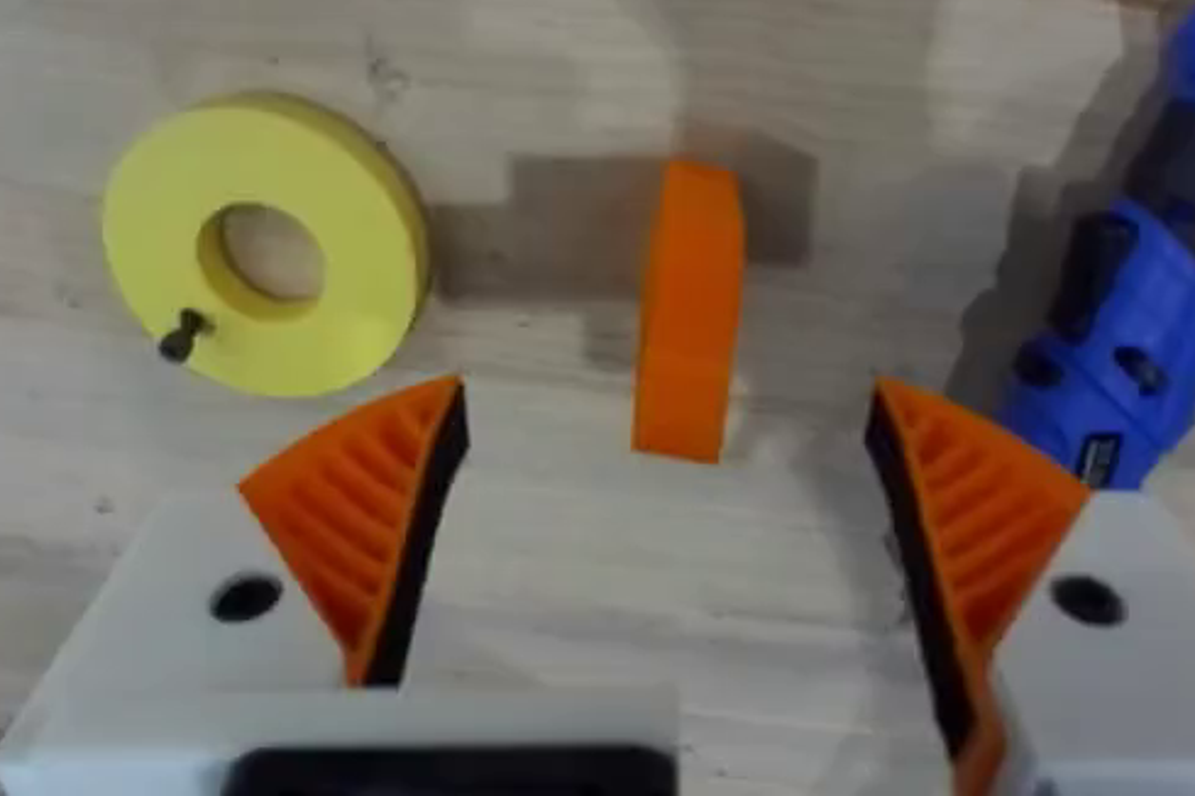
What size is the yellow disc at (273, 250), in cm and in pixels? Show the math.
True size ≈ 8.7 cm
Opposite edges: (153, 130), (383, 360)
Size in the image = √((383 - 153)² + (360 - 130)²) = 325 px
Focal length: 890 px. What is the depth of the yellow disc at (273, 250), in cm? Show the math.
Depth = focal length × true size / size in the image = 890 × 8.7 / 325 = 23.8 cm
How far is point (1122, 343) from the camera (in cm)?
23.8
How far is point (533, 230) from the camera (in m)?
0.27
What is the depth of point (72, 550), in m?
0.33
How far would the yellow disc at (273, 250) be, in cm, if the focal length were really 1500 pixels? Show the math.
Depth = focal length × true size / size in the image = 1500 × 8.7 / 325 = 40.2 cm
